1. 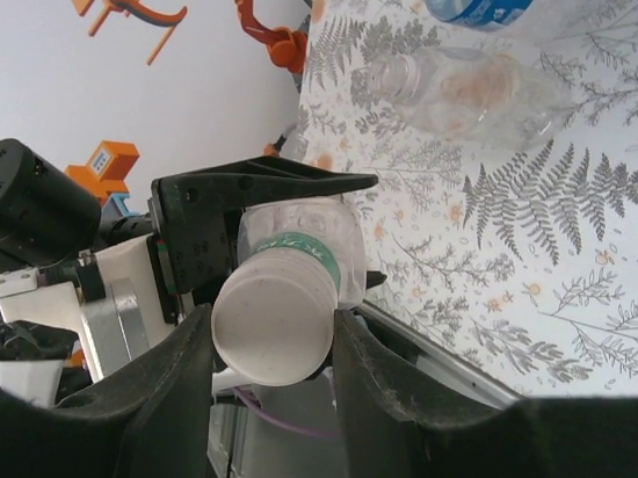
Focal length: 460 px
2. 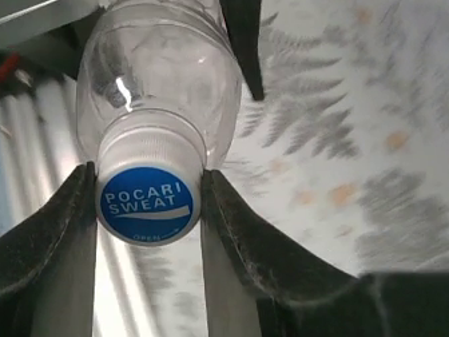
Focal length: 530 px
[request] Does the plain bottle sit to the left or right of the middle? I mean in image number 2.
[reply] Left.
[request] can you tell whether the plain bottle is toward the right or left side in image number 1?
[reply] Right.
